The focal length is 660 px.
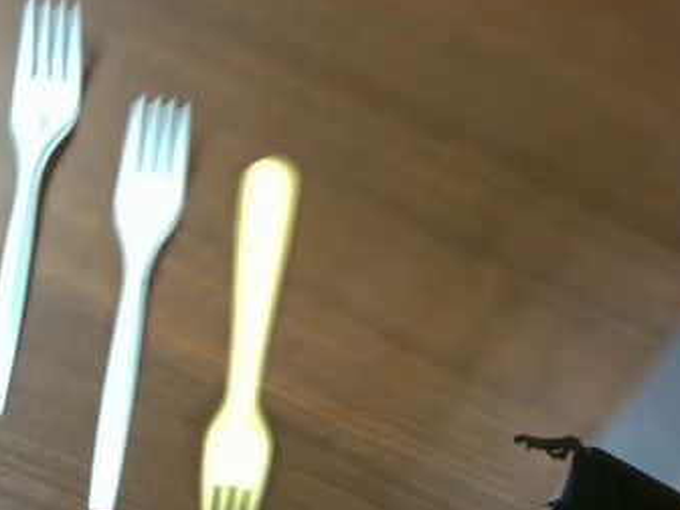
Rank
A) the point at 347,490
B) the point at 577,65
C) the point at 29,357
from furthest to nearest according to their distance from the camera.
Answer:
the point at 577,65, the point at 347,490, the point at 29,357

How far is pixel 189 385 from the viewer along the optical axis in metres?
0.272

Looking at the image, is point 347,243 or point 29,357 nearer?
point 29,357

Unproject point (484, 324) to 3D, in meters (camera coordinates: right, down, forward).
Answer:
(0.064, 0.032, 0.308)

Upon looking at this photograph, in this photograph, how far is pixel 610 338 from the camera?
12.74 inches

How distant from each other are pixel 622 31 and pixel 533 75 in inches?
2.16

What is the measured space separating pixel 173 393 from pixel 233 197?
0.288 feet

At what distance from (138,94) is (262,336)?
0.118m

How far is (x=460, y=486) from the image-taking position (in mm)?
298

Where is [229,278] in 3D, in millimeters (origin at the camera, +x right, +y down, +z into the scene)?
(-48, 10, 280)

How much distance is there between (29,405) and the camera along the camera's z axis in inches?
10.02

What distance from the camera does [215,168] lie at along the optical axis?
0.283m

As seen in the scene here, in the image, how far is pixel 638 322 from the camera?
32.8 centimetres

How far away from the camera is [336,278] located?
293 mm

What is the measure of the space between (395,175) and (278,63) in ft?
0.240

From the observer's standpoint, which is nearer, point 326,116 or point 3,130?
point 3,130

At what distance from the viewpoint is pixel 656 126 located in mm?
341

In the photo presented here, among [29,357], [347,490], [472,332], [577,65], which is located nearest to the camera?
[29,357]

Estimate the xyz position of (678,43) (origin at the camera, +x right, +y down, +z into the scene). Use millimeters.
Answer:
(168, -106, 349)

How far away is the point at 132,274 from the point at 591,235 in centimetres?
21.4

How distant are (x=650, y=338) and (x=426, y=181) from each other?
131 millimetres

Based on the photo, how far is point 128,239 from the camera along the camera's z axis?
0.269 meters

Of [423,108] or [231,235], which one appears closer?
[231,235]
